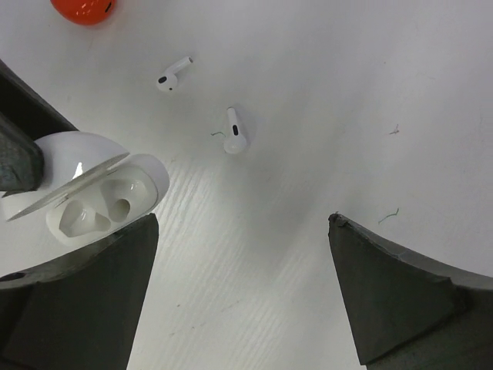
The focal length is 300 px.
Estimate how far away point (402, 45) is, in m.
0.201
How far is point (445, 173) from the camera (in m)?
0.202
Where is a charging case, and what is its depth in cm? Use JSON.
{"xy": [98, 188], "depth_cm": 10.7}
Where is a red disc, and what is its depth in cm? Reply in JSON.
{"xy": [82, 11], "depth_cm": 21.5}
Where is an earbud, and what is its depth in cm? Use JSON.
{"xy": [166, 82], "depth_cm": 21.1}
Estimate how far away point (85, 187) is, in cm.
10.6
